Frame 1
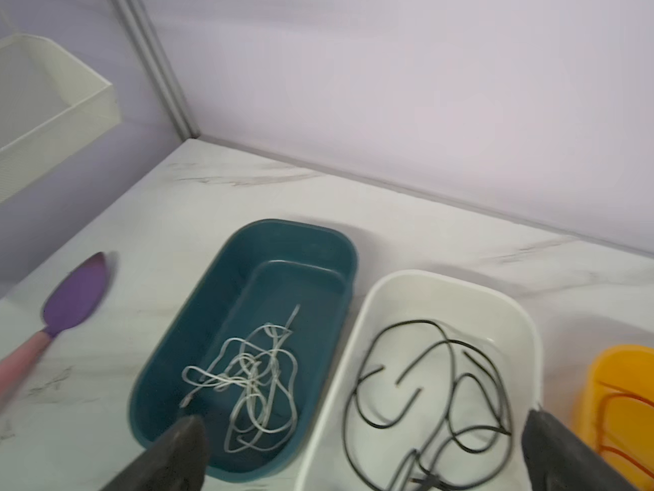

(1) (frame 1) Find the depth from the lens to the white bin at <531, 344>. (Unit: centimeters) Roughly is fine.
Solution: Along the camera's viewing axis, the white bin at <531, 344> is 29 cm out.
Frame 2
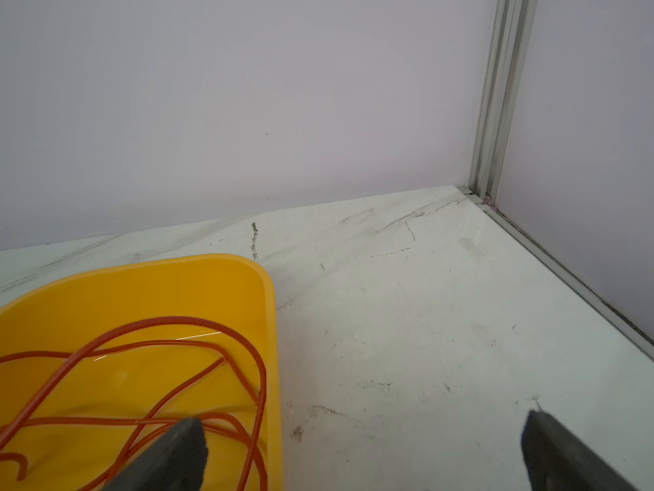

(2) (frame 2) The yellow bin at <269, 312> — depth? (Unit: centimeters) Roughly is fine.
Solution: The yellow bin at <269, 312> lies at roughly 20 cm from the camera.
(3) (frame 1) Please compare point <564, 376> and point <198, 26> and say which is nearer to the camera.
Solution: For point <564, 376> versus point <198, 26>, closer to the camera is point <564, 376>.
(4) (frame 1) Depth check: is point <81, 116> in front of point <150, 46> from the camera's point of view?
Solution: yes
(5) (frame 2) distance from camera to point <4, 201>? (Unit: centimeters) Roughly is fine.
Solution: The camera is separated from point <4, 201> by 40 cm.
